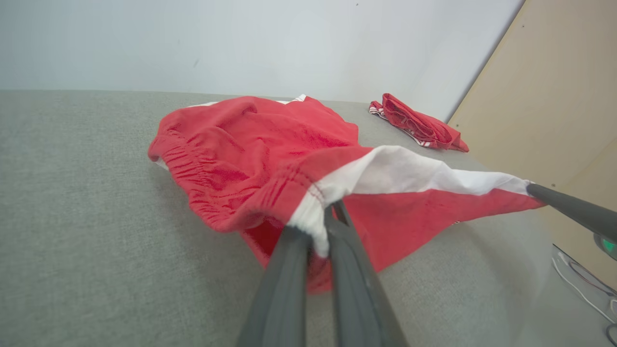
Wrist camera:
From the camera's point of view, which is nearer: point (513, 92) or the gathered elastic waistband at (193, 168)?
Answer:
the gathered elastic waistband at (193, 168)
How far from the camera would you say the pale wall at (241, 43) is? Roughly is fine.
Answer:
roughly 50 cm
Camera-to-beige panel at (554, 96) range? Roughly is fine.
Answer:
roughly 87 cm
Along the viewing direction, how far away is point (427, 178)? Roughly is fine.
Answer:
roughly 17 cm
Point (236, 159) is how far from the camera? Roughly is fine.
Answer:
roughly 20 cm
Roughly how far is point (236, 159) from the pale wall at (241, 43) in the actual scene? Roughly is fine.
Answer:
roughly 41 cm
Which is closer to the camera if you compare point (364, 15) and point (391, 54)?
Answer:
point (364, 15)
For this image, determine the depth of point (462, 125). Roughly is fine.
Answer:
roughly 118 cm
